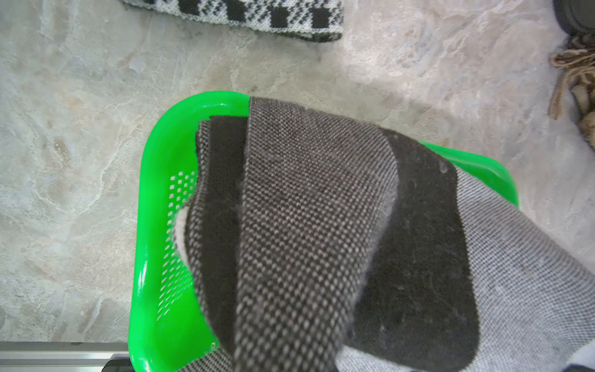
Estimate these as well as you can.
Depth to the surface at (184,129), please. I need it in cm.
15.6
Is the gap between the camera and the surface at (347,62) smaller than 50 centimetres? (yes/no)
yes
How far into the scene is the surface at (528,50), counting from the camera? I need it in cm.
30.9
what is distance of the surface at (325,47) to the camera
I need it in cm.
25.7
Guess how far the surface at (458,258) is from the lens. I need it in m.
0.093
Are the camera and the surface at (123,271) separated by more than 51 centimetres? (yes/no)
no
